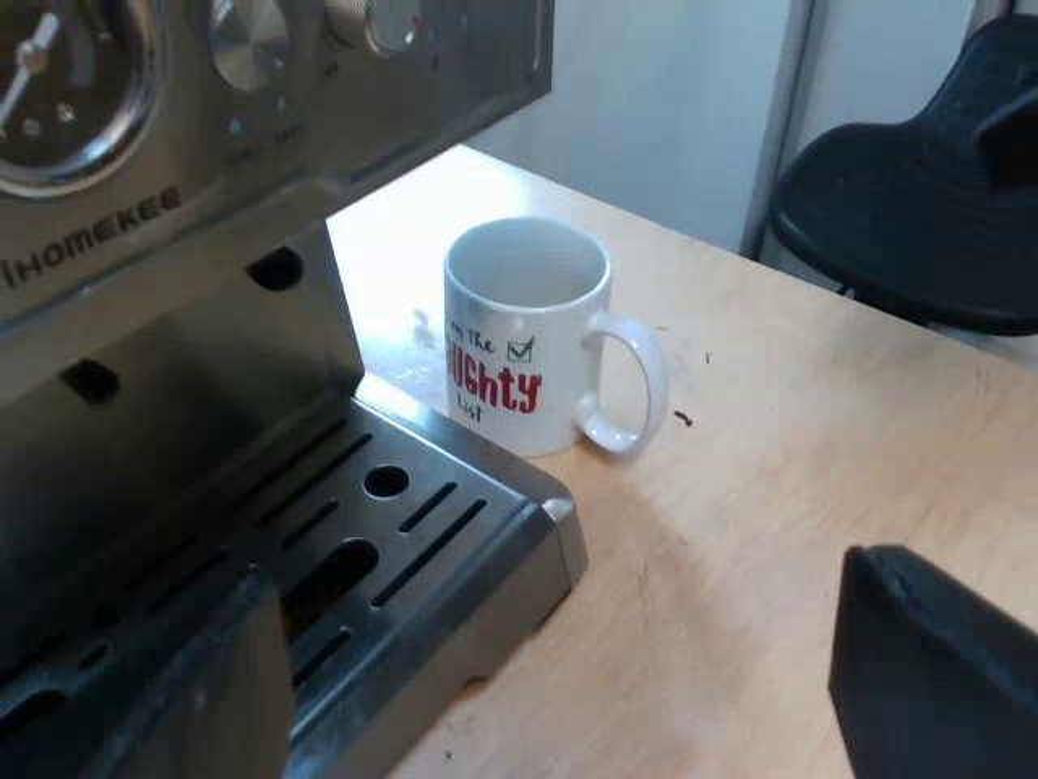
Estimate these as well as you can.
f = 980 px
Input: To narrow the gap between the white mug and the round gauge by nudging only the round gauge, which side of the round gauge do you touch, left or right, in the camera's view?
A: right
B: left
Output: B
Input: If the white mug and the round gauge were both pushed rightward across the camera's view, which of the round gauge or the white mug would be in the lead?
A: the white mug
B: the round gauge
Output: A
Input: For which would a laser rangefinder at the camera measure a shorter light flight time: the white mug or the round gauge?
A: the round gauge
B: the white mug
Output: A
